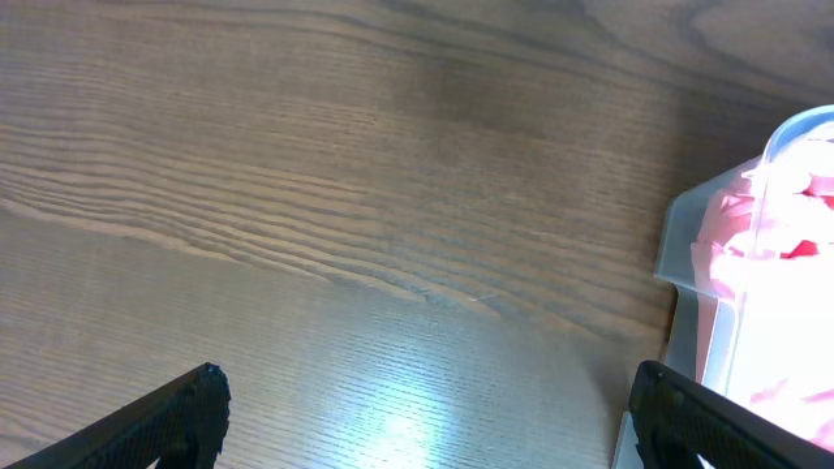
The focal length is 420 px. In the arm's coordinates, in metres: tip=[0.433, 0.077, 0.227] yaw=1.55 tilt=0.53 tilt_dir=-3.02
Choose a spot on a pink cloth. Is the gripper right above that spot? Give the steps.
Pink cloth: at (772, 265)
Spot straight below the gripper: (441, 298)
Error right in the picture ~ 0.168 m
Error up in the picture ~ 0.029 m
Picture right, in the arm's axes = (cos(yaw), sin(yaw)) = (cos(1.55), sin(1.55)) = (0.021, 1.000)
Picture up, in the arm's axes = (-sin(yaw), cos(yaw)) = (-1.000, 0.021)
Move = error right * picture right + error up * picture up = 0.168 * (0.021, 1.000) + 0.029 * (-1.000, 0.021) = (-0.025, 0.169) m
Goal = tip + move = (0.433, 0.077) + (-0.025, 0.169) = (0.408, 0.246) m
Length of the move = sqrt((-0.025)**2 + 0.169**2) = 0.171 m
Lined up (within 0.02 m)? 0.171 >= 0.02, so no
